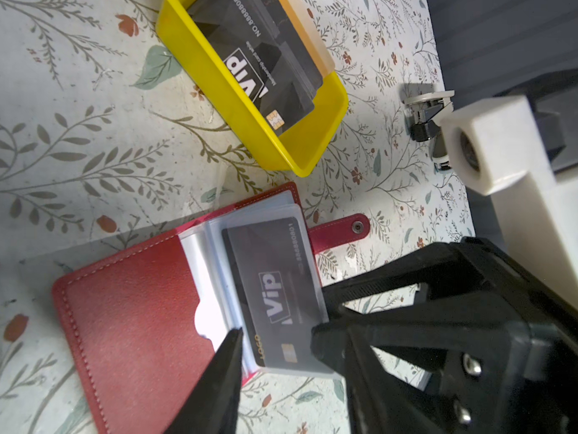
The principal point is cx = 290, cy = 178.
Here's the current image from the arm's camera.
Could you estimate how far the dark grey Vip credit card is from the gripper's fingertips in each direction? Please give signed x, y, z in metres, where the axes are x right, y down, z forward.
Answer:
(-0.010, -0.008, 0.047)
